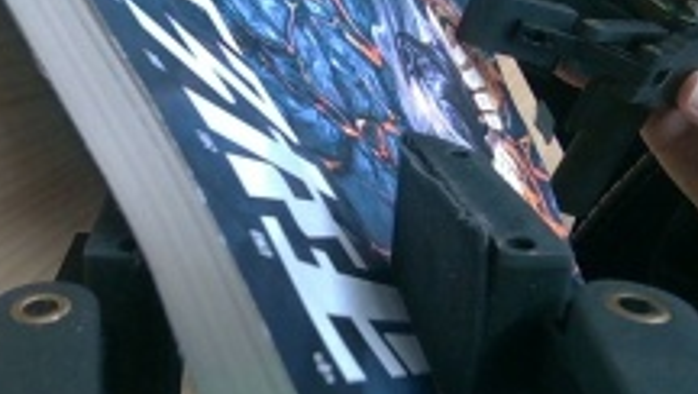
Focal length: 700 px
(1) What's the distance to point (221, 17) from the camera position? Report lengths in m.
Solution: 0.139 meters
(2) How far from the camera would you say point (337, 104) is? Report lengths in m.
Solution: 0.175 meters
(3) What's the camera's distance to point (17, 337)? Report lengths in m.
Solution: 0.061 meters
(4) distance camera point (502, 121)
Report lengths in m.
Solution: 0.288 meters
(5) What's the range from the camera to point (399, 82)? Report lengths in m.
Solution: 0.220 meters
